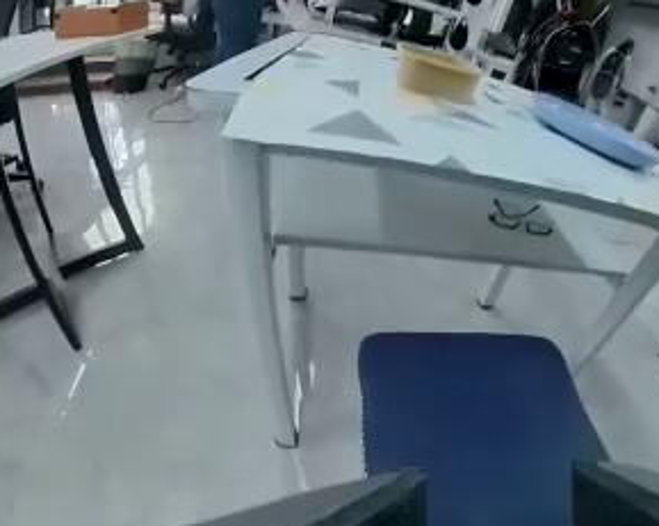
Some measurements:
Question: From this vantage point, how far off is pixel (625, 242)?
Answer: 1712 millimeters

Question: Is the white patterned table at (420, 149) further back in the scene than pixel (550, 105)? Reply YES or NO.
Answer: NO

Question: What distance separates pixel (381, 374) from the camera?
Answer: 507 millimeters

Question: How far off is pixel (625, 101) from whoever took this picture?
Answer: 3578 millimeters

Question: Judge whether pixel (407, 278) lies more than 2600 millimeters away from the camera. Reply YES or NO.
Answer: NO

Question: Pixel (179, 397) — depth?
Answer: 937 millimeters

